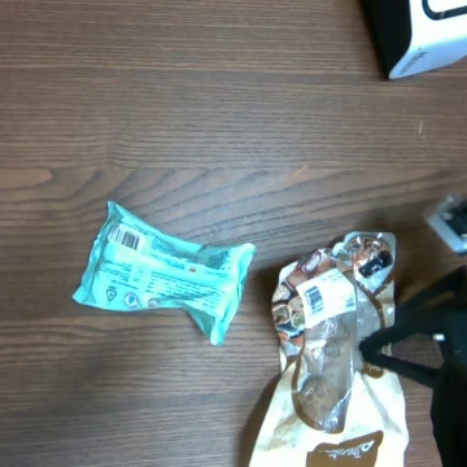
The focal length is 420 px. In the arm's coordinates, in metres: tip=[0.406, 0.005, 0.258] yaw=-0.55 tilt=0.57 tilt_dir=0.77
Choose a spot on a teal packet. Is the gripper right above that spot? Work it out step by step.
Teal packet: pixel (152, 271)
Where the gripper would land: (154, 307)
Offset right in the picture ~ -0.001 m
Offset up in the picture ~ 0.027 m
Picture right, in the arm's axes = (cos(yaw), sin(yaw)) = (cos(-0.55), sin(-0.55)) = (0.853, -0.523)
Picture up, in the arm's axes = (-sin(yaw), cos(yaw)) = (0.523, 0.853)
Move = offset right * picture right + offset up * picture up = -0.001 * (0.853, -0.523) + 0.027 * (0.523, 0.853) = (0.013, 0.024) m
New position = tip + move = (0.406, 0.005) + (0.013, 0.024) = (0.419, 0.029) m
Length of the move = sqrt(0.013**2 + 0.024**2) = 0.027 m
Lined up (within 0.02 m)? 0.027 >= 0.02, so no
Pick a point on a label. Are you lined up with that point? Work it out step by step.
Label: pixel (327, 291)
Where the gripper would land: (154, 307)
Offset right in the picture ~ 0.138 m
Offset up in the picture ~ 0.014 m
Picture right, in the arm's axes = (cos(yaw), sin(yaw)) = (cos(-0.55), sin(-0.55)) = (0.853, -0.523)
Picture up, in the arm's axes = (-sin(yaw), cos(yaw)) = (0.523, 0.853)
Move = offset right * picture right + offset up * picture up = 0.138 * (0.853, -0.523) + 0.014 * (0.523, 0.853) = (0.125, -0.060) m
New position = tip + move = (0.406, 0.005) + (0.125, -0.060) = (0.531, -0.055) m
Length of the move = sqrt(0.125**2 + (-0.060)**2) = 0.139 m
Lined up (within 0.02 m)? 0.139 >= 0.02, so no
